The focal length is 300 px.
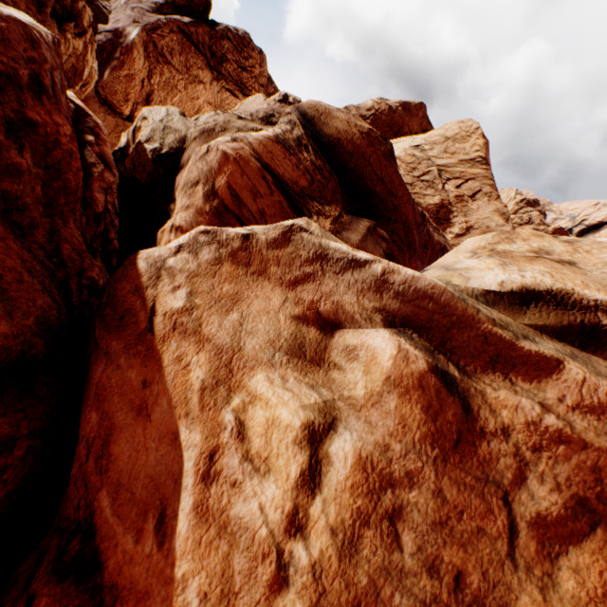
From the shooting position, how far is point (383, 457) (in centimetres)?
384

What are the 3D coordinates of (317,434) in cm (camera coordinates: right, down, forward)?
(19, 178, 411)

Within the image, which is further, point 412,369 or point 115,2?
point 115,2

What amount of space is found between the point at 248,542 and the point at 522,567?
3.19 m

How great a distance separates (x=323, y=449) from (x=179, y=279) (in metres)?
3.67

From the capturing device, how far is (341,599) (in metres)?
3.45

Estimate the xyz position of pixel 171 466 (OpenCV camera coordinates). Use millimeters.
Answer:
(-1923, 2364, 4410)

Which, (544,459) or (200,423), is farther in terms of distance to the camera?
(200,423)

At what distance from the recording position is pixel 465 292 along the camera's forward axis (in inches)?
180

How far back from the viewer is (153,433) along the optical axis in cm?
456

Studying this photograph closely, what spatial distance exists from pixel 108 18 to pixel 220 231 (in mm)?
37845

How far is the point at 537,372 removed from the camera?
3736 millimetres

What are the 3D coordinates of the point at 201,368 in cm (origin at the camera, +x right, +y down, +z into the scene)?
(-158, 101, 470)

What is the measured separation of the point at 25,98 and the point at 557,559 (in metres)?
9.78

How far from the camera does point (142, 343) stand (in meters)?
4.99

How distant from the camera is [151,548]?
4.02 meters

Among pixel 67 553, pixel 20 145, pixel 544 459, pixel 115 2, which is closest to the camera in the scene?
pixel 544 459

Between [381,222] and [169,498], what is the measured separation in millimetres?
9953

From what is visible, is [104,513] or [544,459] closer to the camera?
[544,459]

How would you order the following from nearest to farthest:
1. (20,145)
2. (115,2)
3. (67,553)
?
(67,553), (20,145), (115,2)

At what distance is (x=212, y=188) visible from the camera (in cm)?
812

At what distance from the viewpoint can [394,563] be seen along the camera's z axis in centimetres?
355

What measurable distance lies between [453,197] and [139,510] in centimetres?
3981
